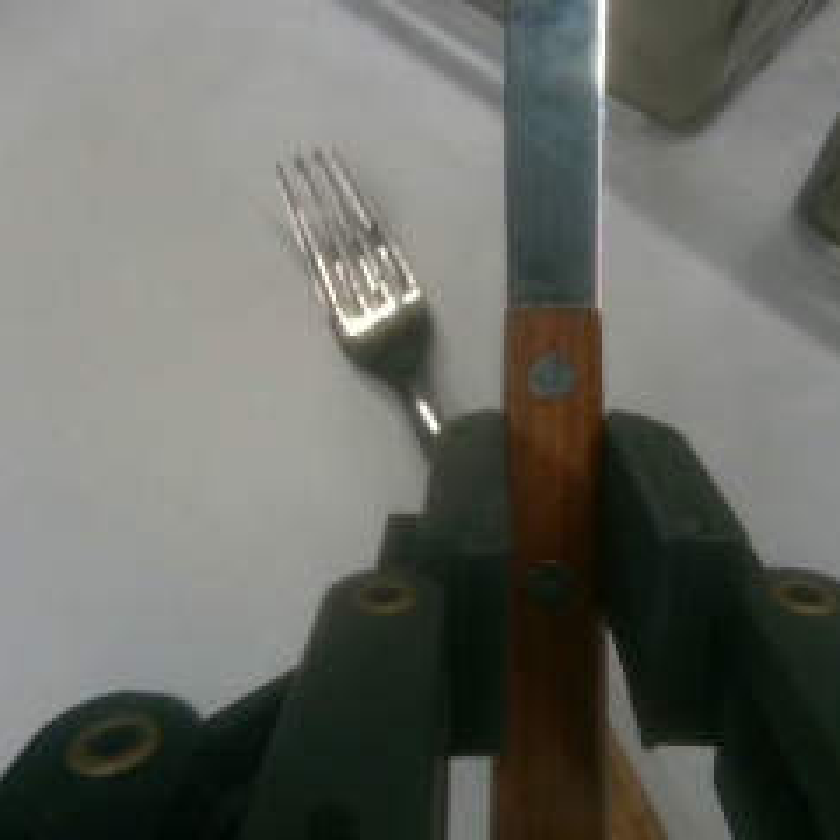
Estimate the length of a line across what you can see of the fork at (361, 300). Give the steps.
True size ≈ 2.5 cm
Edges: (326, 318), (413, 274)
Apparent size = √((413 - 326)² + (318 - 274)²) = 97 px
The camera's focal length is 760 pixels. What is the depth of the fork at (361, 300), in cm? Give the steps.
Distance from the camera = focal length · true size / apparent size = 760 · 2.5 / 97 = 19.6 cm
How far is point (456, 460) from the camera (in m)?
0.085
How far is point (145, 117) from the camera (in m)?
0.220
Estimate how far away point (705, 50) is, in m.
0.178
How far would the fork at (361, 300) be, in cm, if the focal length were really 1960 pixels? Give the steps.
Distance from the camera = focal length · true size / apparent size = 1960 · 2.5 / 97 = 50.5 cm
